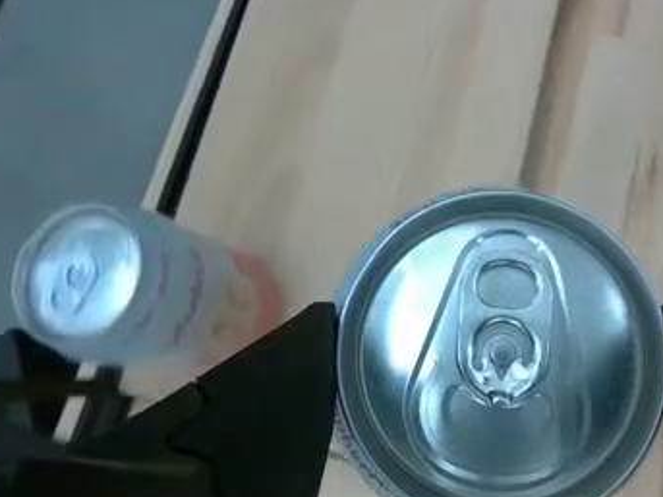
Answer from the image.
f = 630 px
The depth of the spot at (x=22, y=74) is 168.0 centimeters.
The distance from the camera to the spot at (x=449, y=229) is 10.8 centimeters.
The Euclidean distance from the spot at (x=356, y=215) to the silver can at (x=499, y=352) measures 25.9 centimeters.
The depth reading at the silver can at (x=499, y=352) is 10.1 centimeters.
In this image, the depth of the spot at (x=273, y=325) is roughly 35.3 centimeters.
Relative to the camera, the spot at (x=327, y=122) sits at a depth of 38.0 centimeters.
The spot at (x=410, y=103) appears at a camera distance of 36.5 centimeters.
